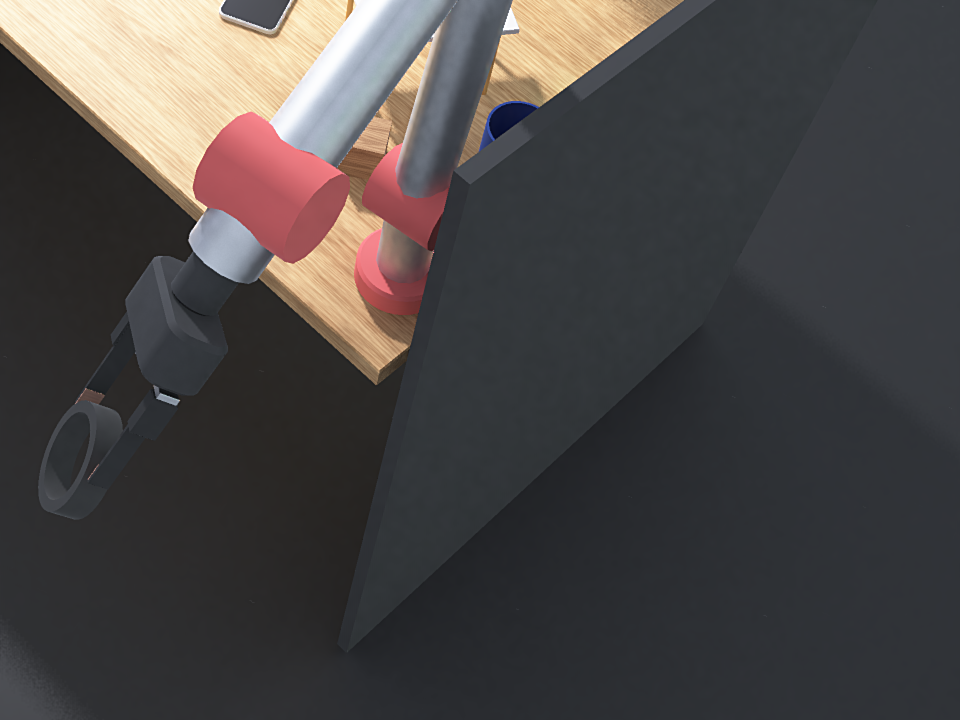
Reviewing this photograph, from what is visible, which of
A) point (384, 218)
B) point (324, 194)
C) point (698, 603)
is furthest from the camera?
point (698, 603)

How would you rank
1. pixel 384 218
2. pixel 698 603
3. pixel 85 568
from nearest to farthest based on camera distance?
pixel 384 218 < pixel 85 568 < pixel 698 603

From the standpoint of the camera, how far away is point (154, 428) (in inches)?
45.68

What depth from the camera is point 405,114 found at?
1.852m

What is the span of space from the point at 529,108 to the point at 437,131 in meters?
0.318

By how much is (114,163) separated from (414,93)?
0.955 metres

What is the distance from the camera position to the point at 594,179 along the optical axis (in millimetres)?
1569

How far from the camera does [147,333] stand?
115.2 cm

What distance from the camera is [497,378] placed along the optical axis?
1.821 metres

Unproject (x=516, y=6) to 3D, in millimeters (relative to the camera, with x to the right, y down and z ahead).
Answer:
(49, -470, 1984)

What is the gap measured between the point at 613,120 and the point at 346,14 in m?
0.536

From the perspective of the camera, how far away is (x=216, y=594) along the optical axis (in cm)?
225.2

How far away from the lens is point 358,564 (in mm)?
1996

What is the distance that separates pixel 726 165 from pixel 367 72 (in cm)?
93.9

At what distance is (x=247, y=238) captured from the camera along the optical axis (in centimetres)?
111.9

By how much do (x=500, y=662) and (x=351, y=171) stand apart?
2.836ft

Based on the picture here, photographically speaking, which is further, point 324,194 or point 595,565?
point 595,565

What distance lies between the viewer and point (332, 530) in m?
2.340

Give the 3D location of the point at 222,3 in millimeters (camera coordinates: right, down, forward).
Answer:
(-326, -451, 1888)

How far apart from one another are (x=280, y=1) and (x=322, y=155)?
33.43 inches

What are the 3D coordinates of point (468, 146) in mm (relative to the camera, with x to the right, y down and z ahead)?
(-14, -263, 1842)

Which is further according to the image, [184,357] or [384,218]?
[384,218]

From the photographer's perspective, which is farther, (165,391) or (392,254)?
(392,254)
